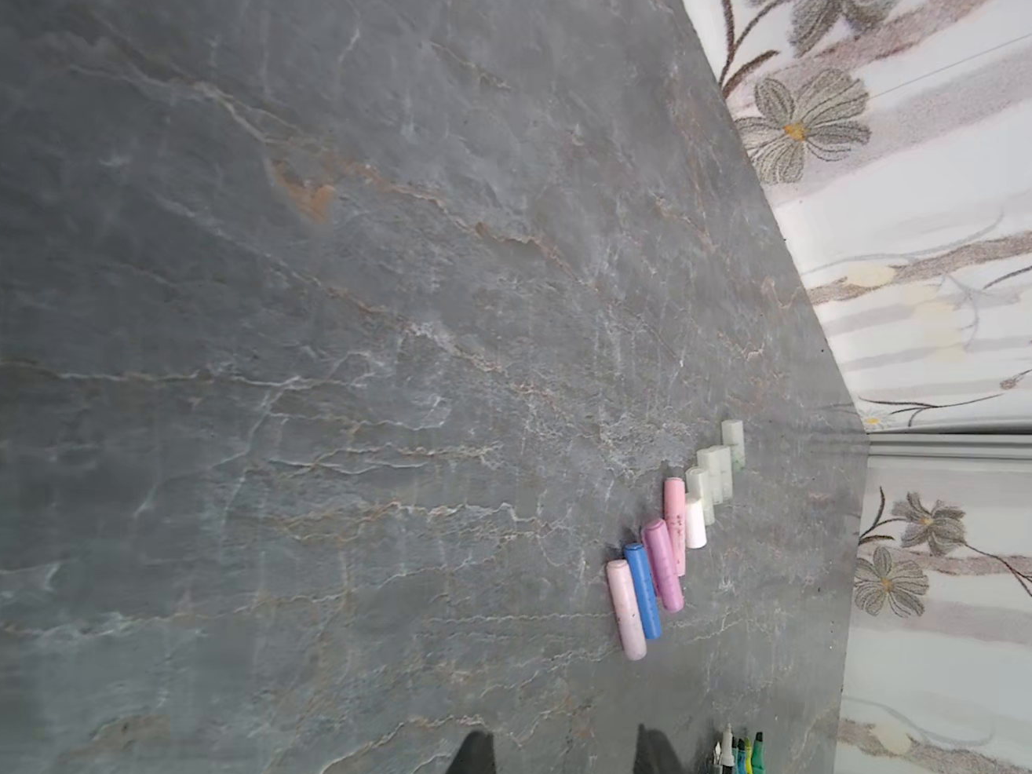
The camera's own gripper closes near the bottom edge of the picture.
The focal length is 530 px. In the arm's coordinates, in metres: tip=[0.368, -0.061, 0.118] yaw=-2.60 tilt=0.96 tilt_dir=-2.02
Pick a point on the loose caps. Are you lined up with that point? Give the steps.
Loose caps: at (658, 557)
Going straight down, the gripper lands at: (287, 627)
Error right in the image ~ 0.204 m
Error up in the image ~ -0.008 m (as if seen from straight overhead; perspective puts the point's pixel above the landing spot)
Image right, in the arm's axes = (cos(yaw), sin(yaw)) = (cos(-2.60), sin(-2.60)) = (-0.857, -0.516)
Image up, in the arm's axes = (-sin(yaw), cos(yaw)) = (0.516, -0.857)
Move = error right * image right + error up * image up = 0.204 * (-0.857, -0.516) + (-0.008) * (0.516, -0.857) = (-0.179, -0.098) m
Goal = tip + move = (0.368, -0.061) + (-0.179, -0.098) = (0.189, -0.159) m
Distance to move = sqrt((-0.179)**2 + (-0.098)**2) = 0.204 m
Lined up (within 0.02 m)? 0.204 >= 0.02, so no
